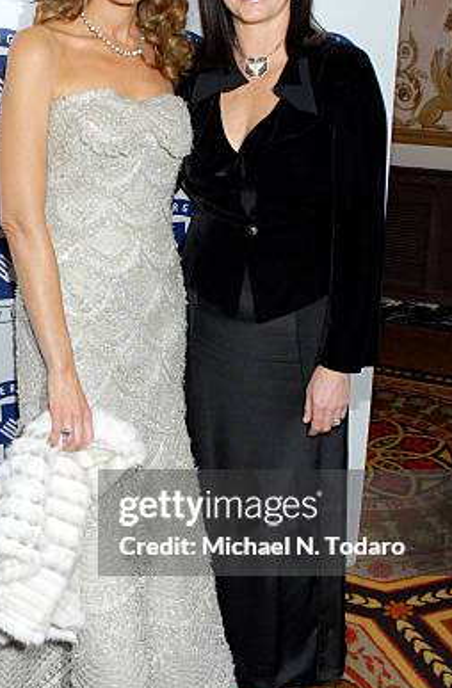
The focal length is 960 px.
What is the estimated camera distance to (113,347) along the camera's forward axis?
7.00ft

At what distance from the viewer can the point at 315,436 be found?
238 centimetres

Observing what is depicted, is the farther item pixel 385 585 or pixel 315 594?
pixel 385 585

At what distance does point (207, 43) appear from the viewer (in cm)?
228

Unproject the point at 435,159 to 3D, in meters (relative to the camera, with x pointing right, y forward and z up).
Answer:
(1.36, 6.32, 1.20)

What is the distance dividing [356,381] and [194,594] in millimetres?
939

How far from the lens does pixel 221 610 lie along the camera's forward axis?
2.58 m

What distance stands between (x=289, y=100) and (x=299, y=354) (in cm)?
59

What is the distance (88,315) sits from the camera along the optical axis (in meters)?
2.09

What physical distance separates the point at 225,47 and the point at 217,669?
5.08 ft

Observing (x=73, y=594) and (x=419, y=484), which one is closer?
(x=73, y=594)

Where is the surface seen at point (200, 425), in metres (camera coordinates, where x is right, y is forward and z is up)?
(-0.07, 2.44, -0.21)

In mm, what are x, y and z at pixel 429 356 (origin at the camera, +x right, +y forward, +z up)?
(1174, 5618, -72)

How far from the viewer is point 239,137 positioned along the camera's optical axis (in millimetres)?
2201

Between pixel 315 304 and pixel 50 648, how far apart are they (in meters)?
1.03

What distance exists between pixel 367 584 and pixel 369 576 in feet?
0.16

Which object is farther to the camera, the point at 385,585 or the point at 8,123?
the point at 385,585

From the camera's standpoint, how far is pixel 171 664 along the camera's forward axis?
2399 millimetres

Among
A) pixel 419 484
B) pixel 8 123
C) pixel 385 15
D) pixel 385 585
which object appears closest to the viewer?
pixel 8 123

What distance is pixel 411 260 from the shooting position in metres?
6.51

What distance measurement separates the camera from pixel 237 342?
2.31 m

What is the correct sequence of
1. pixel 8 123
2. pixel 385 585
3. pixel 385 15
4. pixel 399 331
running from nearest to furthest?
pixel 8 123 → pixel 385 15 → pixel 385 585 → pixel 399 331

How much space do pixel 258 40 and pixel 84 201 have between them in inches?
23.2
